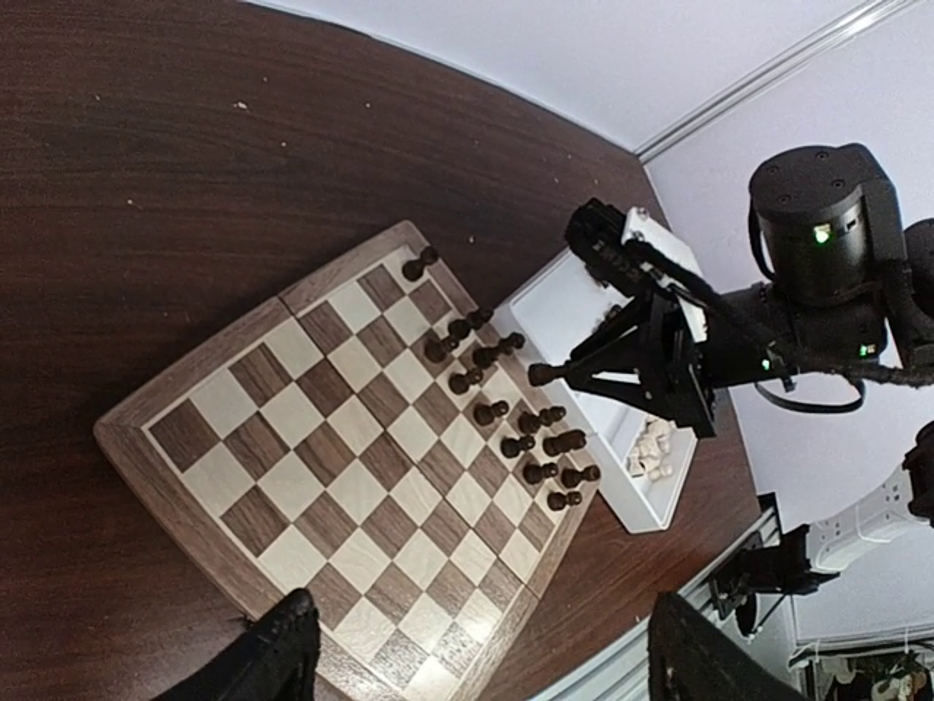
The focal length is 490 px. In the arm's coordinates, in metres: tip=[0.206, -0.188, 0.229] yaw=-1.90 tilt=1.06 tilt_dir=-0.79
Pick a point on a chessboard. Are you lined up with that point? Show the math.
Chessboard: at (307, 453)
Going straight down, the gripper lands at: (265, 591)
Gap right in the image ~ 0.016 m
Gap up in the image ~ 0.084 m
Image right, in the arm's axes = (cos(yaw), sin(yaw)) = (cos(-1.90), sin(-1.90)) = (-0.323, -0.946)
Image up, in the arm's axes = (-sin(yaw), cos(yaw)) = (0.946, -0.323)
Move = gap right * image right + gap up * image up = 0.016 * (-0.323, -0.946) + 0.084 * (0.946, -0.323) = (0.074, -0.042) m
Goal = tip + move = (0.206, -0.188) + (0.074, -0.042) = (0.280, -0.230) m
Distance to move = sqrt(0.074**2 + (-0.042)**2) = 0.085 m
Lined up (within 0.02 m)? 0.085 >= 0.02, so no
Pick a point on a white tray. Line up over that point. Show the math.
White tray: at (559, 305)
Going straight down, the gripper lands at: (265, 591)
Gap right in the image ~ 0.262 m
Gap up in the image ~ 0.298 m
Image right, in the arm's axes = (cos(yaw), sin(yaw)) = (cos(-1.90), sin(-1.90)) = (-0.323, -0.946)
Image up, in the arm's axes = (-sin(yaw), cos(yaw)) = (0.946, -0.323)
Move = gap right * image right + gap up * image up = 0.262 * (-0.323, -0.946) + 0.298 * (0.946, -0.323) = (0.197, -0.344) m
Goal = tip + move = (0.206, -0.188) + (0.197, -0.344) = (0.403, -0.532) m
Distance to move = sqrt(0.197**2 + (-0.344)**2) = 0.396 m
Lined up already (within 0.02 m)? 0.396 >= 0.02, so no
